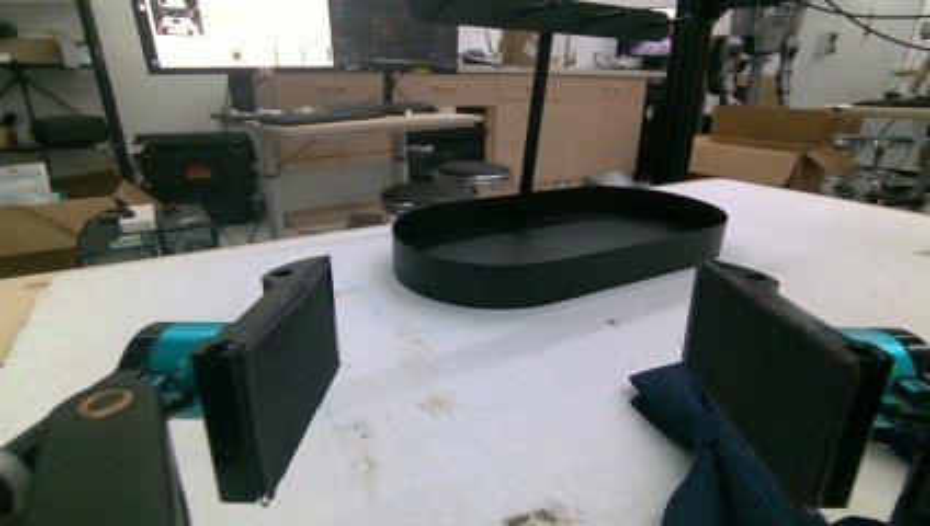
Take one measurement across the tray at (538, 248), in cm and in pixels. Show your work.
Real span ~ 25.5 cm
Edges: (393, 266), (724, 227)
Span in pixels = sqrt((724 - 393)**2 + (266 - 227)**2) = 333 px
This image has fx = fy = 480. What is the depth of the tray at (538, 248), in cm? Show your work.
Depth = focal length * real span / span in pixels = 480 * 25.5 / 333 = 36.8 cm
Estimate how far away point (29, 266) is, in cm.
188.8
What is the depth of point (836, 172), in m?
1.78
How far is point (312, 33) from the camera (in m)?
1.64
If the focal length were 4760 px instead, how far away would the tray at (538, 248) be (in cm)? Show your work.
Depth = focal length * real span / span in pixels = 4760 * 25.5 / 333 = 364.5 cm
